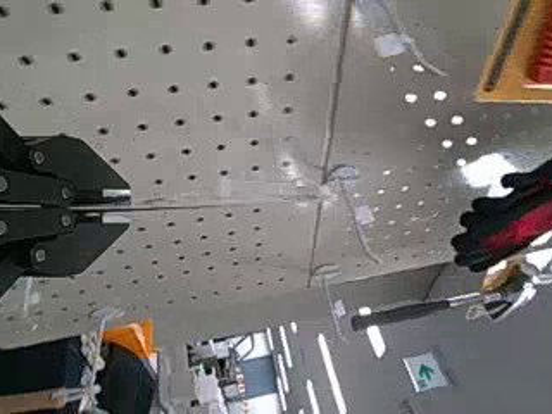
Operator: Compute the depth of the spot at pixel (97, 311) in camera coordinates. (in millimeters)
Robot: Roughly 452 mm from the viewpoint.
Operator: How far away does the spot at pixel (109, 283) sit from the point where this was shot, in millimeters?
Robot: 422 mm, roughly.
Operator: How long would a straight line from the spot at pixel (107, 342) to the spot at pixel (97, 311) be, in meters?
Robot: It's about 1.293 m.
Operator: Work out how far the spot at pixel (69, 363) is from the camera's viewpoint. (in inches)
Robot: The depth is 49.0 in.
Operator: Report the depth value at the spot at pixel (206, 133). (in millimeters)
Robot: Approximately 307 mm.
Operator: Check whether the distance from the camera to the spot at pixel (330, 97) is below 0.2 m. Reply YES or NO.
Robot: NO
